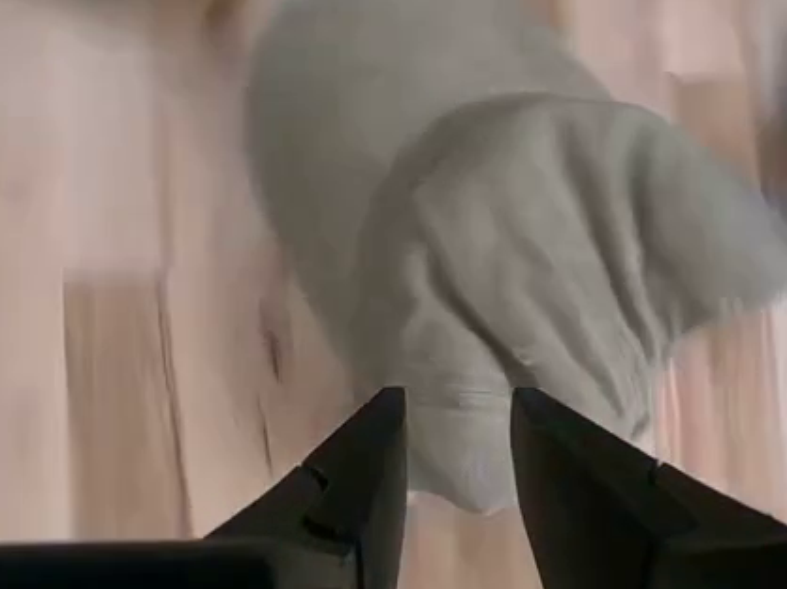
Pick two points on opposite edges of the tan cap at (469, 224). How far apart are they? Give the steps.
True size ≈ 22.1 cm
Endpoints: (268, 23), (650, 405)
Size in pixels = sqrt((650 - 268)^2 + (405 - 23)^2) = 540 px
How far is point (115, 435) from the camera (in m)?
0.234
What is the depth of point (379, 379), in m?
0.229
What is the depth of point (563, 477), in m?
0.080
